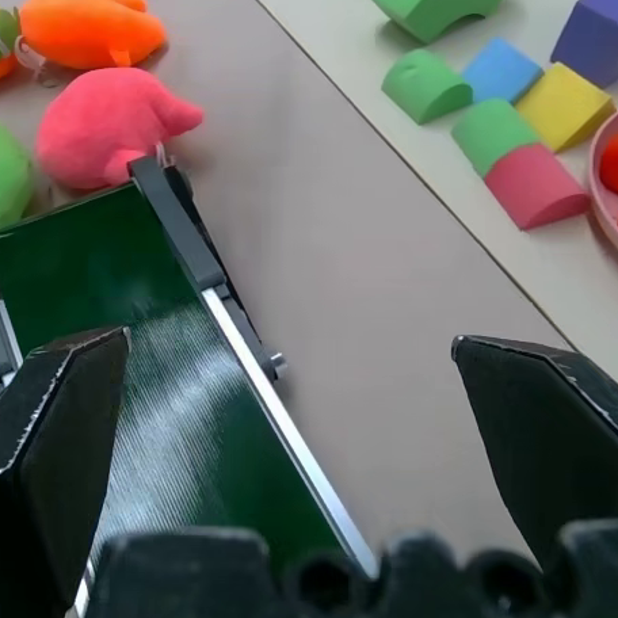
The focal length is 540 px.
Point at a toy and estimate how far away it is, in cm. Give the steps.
Location: (109, 121)
Edges: (46, 173), (160, 84)
Span in the image = √((160 - 46)² + (173 - 84)²) = 145 px
True span ≈ 9.4 cm
Distance = focal length × true span / span in the image = 540 × 9.4 / 145 = 35.0 cm
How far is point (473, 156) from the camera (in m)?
0.368
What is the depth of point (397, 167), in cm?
37.5
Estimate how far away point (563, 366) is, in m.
0.071
